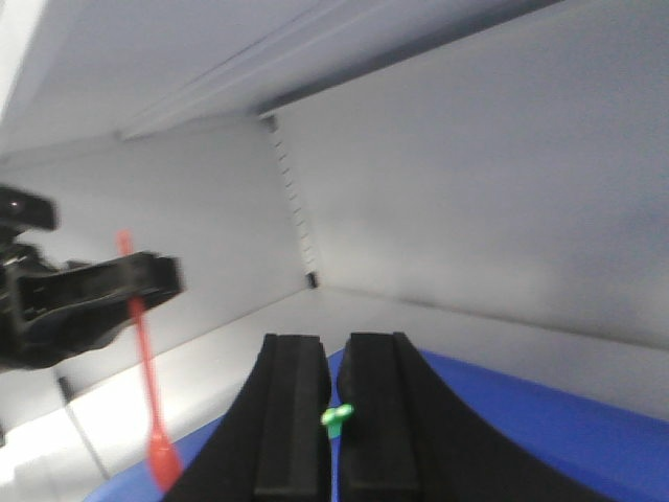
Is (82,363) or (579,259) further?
(82,363)

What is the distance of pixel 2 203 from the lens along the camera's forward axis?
298 mm

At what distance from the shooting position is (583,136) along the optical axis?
400 mm

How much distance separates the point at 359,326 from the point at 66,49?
423 mm

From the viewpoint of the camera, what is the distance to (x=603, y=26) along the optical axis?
14.38 inches

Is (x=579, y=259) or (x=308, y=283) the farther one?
(x=308, y=283)

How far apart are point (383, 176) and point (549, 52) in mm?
234

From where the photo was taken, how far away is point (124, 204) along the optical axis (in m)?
0.607

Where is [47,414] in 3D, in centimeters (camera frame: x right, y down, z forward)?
(-29.5, 18.6, 53.7)

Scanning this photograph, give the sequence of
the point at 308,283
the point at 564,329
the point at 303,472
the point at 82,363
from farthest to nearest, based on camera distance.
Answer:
the point at 308,283, the point at 82,363, the point at 564,329, the point at 303,472

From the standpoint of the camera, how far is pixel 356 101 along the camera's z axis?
0.587 meters

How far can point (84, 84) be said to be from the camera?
0.306 metres

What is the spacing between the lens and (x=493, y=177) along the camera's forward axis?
0.477 m

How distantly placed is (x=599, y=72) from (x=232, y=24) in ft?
0.884

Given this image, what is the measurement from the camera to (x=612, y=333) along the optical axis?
0.437 m

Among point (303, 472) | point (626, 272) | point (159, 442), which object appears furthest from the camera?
point (626, 272)

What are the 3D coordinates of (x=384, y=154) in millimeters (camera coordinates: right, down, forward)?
(55, -90, 581)

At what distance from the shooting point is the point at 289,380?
0.315 ft

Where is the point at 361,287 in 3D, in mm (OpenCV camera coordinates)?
(36, 72, 702)

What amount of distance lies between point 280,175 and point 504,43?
0.380 meters

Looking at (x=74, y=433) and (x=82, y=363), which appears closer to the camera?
(x=74, y=433)

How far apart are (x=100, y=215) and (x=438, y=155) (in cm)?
38.1

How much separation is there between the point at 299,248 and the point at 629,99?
1.568 feet
